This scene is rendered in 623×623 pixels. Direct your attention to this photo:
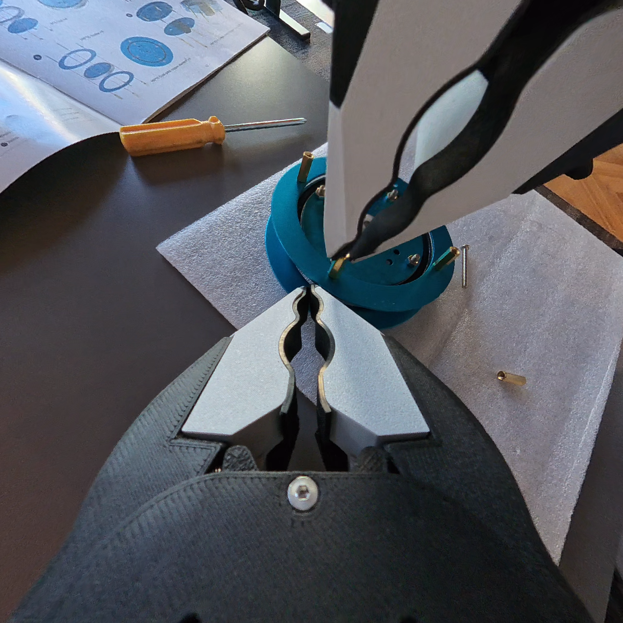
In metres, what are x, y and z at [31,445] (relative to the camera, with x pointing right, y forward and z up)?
(-0.125, 0.117, -0.060)

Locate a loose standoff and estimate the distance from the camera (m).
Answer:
(511, 378), 0.167 m

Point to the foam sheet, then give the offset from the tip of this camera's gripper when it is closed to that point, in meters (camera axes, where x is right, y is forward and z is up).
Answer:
(505, 303), offset (0.146, 0.043, -0.008)

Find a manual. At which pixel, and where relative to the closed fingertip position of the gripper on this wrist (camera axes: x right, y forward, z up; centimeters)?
[101, 57], offset (-16.9, 5.8, 19.0)

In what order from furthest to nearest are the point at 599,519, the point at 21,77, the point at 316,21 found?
the point at 316,21 > the point at 21,77 > the point at 599,519

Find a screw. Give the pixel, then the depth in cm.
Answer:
(465, 266), 19.7 cm

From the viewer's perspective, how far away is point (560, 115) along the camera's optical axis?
64 mm

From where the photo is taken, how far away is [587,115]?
6.4 cm

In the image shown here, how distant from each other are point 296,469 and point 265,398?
8.2cm

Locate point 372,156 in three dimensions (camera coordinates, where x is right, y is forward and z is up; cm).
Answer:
(1.8, 7.6, 4.5)

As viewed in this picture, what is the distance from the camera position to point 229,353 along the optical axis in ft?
0.290

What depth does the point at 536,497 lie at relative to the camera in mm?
147

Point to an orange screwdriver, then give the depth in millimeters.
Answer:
(175, 135), 185 millimeters

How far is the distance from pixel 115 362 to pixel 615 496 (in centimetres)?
30.0

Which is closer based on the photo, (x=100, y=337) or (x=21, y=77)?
(x=100, y=337)

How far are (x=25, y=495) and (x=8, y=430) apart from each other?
0.030 metres

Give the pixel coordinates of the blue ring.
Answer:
(357,290)

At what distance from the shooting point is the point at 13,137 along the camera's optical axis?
6.06 inches

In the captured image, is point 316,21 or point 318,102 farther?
point 316,21

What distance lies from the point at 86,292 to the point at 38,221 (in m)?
0.057

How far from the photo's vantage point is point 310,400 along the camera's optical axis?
0.146 meters

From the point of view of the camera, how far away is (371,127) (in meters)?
0.070

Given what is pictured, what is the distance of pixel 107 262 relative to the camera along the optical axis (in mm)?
154
